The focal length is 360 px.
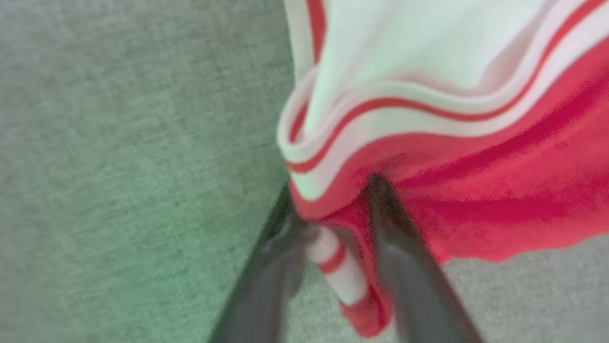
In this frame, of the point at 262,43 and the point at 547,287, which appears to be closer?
the point at 262,43

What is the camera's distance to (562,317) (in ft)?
0.401

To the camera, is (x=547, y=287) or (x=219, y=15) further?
(x=547, y=287)

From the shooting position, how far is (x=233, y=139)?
3.76 inches

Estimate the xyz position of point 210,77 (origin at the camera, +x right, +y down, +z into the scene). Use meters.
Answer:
(-0.024, -0.024, 0.091)

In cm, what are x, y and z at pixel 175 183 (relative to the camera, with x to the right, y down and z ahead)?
(-3.4, 0.3, 10.0)

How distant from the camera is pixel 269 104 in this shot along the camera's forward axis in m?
0.092

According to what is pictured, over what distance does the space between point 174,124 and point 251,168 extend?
23mm

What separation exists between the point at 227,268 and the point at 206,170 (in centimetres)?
3.0

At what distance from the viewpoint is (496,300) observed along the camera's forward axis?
117 mm

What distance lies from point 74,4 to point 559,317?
0.577ft

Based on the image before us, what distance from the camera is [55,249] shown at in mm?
106

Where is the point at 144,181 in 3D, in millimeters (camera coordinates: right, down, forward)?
(-42, 2, 100)

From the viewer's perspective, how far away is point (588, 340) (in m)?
0.126

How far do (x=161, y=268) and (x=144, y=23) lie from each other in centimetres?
6.6

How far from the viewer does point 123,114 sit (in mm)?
94

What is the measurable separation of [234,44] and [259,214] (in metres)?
0.046

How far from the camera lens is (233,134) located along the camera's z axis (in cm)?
9.5

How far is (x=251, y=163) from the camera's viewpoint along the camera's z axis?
3.85 inches

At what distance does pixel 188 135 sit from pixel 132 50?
25 millimetres
